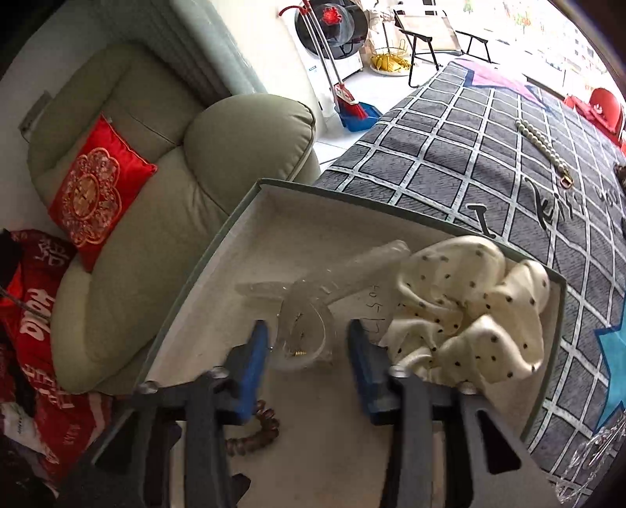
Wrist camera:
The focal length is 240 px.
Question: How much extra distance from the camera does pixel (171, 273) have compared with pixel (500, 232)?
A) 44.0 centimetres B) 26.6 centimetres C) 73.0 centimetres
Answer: B

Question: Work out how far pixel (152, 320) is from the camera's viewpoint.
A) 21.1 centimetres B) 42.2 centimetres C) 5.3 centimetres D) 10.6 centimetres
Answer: B

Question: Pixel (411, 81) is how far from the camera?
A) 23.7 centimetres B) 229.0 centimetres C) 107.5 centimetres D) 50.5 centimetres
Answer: C

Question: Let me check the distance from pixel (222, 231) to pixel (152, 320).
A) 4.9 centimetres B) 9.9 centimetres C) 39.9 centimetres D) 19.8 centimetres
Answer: C

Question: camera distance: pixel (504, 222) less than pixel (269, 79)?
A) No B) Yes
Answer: B

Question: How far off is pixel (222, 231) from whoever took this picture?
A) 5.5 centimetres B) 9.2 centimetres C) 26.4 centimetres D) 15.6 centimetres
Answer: D

